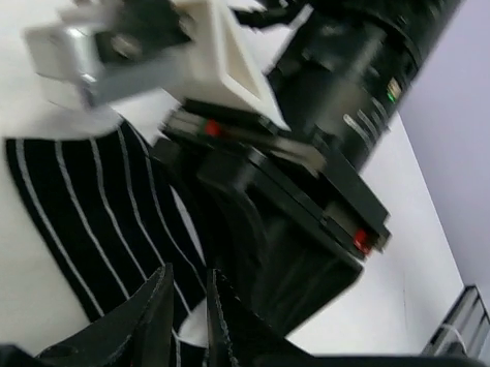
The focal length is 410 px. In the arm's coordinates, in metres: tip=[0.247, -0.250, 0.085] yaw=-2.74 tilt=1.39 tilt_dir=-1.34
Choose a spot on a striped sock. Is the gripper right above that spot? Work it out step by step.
Striped sock: at (92, 220)
Going straight down, the gripper lands at: (93, 308)
Offset right in the picture ~ -0.009 m
Offset up in the picture ~ 0.043 m
Picture right, in the arm's axes = (cos(yaw), sin(yaw)) = (cos(-2.74), sin(-2.74)) = (-0.920, -0.391)
Picture up, in the arm's axes = (-sin(yaw), cos(yaw)) = (0.391, -0.920)
Move = offset right * picture right + offset up * picture up = -0.009 * (-0.920, -0.391) + 0.043 * (0.391, -0.920) = (0.025, -0.036) m
Target = tip + move = (0.247, -0.250) + (0.025, -0.036) = (0.272, -0.286) m
Length of the move = sqrt(0.025**2 + (-0.036)**2) = 0.044 m
Lined up (within 0.02 m)? 0.044 >= 0.02, so no
